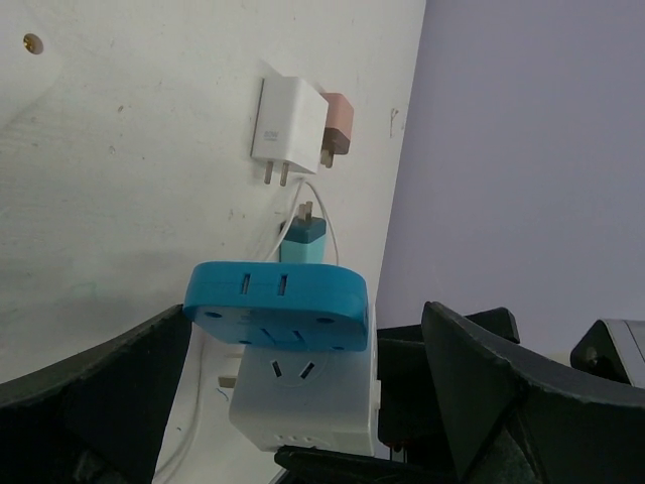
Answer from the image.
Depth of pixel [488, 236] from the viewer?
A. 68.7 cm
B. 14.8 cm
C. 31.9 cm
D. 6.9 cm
A. 68.7 cm
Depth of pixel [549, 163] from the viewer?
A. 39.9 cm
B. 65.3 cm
B. 65.3 cm
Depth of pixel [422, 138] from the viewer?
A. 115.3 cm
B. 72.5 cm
B. 72.5 cm
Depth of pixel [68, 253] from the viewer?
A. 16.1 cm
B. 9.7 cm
A. 16.1 cm
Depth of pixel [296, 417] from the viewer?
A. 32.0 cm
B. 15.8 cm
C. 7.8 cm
B. 15.8 cm
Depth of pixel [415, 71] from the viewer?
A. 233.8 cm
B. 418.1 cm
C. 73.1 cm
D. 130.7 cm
C. 73.1 cm
